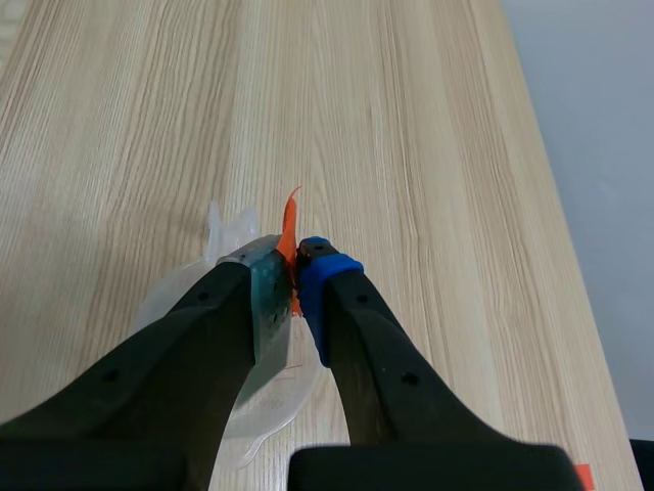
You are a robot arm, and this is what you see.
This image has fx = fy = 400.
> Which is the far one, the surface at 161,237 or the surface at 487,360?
The surface at 487,360.
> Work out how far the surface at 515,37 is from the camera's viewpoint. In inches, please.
Approximately 24.6 inches.
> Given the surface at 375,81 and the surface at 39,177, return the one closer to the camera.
The surface at 39,177.
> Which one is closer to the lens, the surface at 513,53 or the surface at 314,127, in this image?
The surface at 314,127.
